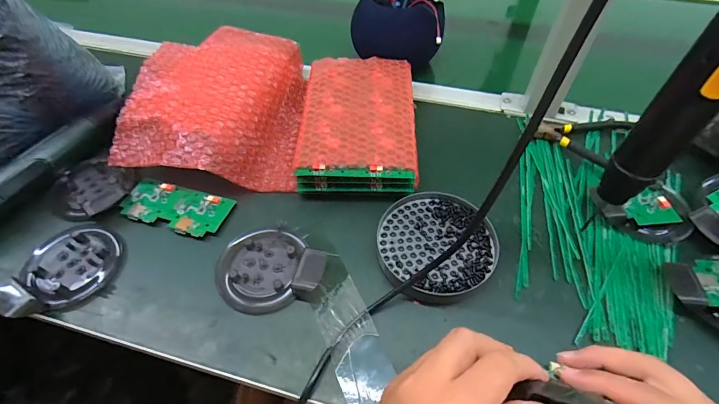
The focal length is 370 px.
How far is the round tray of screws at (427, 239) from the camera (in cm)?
36.8
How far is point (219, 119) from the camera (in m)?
0.434
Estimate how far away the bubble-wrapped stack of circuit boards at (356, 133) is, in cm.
45.3
